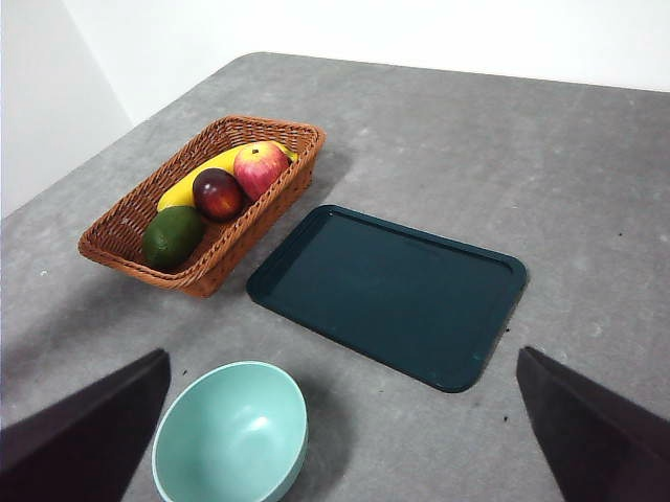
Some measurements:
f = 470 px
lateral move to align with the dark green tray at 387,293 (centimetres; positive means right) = 4.6
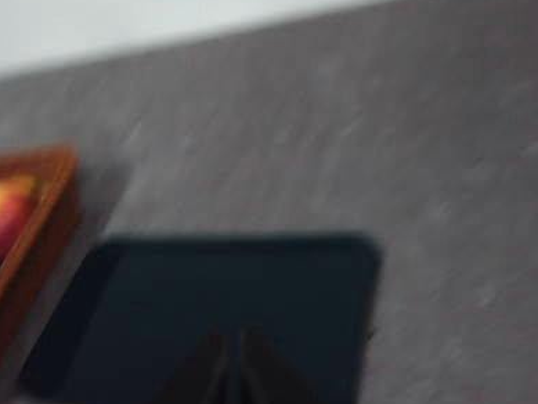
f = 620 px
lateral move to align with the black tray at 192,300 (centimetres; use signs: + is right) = -2.9
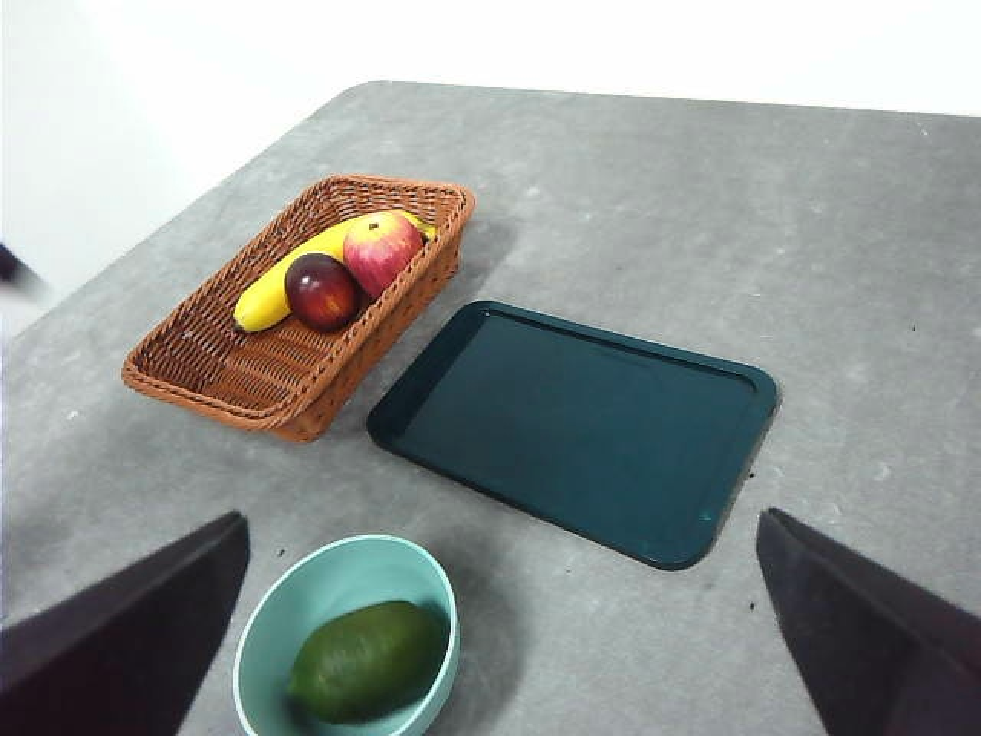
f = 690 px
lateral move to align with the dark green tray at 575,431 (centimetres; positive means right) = 5.1
